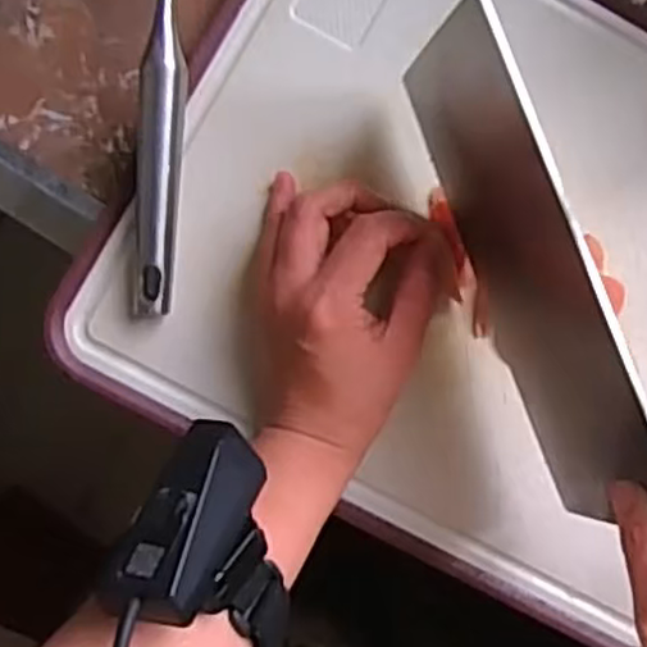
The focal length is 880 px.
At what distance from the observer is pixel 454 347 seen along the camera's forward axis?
1.456 ft

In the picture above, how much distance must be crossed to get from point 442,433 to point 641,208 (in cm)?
15.7

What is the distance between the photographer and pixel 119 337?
0.44 m

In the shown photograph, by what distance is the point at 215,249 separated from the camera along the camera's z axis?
0.43 metres

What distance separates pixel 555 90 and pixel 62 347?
0.909ft

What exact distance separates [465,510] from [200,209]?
0.20 m

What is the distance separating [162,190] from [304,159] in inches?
2.81

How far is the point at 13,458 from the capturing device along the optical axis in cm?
137.0

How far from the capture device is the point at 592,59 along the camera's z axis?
436 mm

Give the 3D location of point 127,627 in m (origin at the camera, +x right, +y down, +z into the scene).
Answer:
(-0.061, 0.095, 0.297)

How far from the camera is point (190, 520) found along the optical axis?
1.026 ft

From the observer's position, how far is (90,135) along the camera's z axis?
457 millimetres

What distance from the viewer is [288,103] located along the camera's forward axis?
0.43 meters

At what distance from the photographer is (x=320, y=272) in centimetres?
38.7

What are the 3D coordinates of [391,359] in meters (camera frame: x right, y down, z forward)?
(0.032, 0.015, 0.396)

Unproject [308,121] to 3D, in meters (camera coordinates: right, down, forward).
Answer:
(-0.007, -0.102, 0.436)
